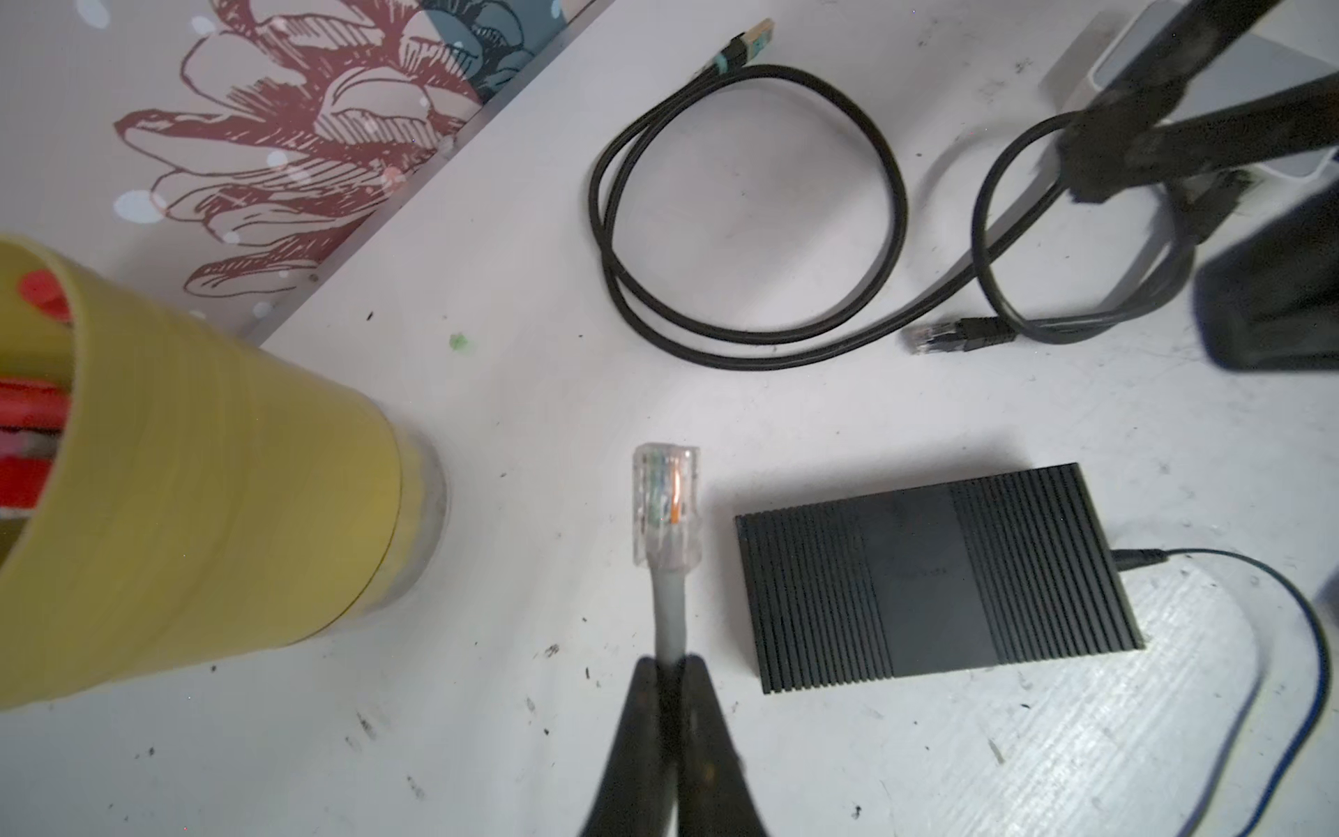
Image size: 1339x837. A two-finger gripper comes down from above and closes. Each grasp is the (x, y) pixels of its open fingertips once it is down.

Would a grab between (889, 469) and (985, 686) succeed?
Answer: Yes

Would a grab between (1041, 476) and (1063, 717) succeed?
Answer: No

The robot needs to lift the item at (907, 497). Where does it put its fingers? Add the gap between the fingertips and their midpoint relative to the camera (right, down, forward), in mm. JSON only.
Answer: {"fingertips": [[879, 469], [935, 692]], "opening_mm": 87, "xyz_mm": [105, 68, 206]}

